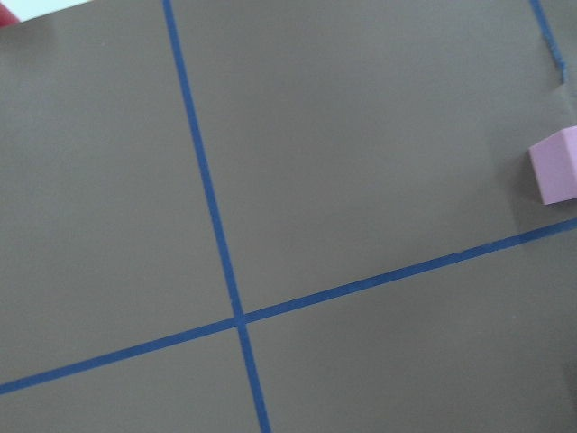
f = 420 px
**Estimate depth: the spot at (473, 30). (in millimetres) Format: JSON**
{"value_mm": 424}

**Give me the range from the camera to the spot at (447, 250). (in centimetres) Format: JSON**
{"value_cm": 40.3}

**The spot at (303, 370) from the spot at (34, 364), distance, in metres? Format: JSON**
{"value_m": 0.260}

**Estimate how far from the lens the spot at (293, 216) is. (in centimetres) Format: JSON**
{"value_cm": 41.2}

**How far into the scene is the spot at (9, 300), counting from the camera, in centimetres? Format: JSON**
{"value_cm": 41.3}

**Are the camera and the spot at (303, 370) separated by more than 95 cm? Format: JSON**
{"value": false}

